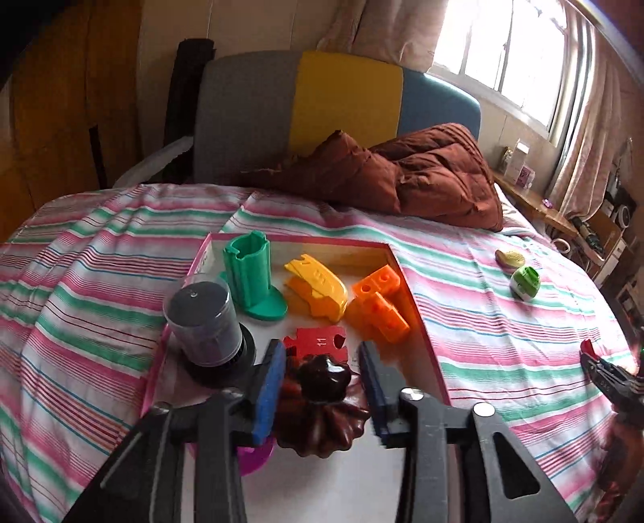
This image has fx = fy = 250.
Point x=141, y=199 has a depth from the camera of 0.324 metres.
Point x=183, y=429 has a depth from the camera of 0.061 metres.
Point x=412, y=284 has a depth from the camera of 0.250 metres.
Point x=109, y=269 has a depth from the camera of 0.217 metres.
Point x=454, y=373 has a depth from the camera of 0.178 metres.
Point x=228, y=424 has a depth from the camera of 0.061 metres.
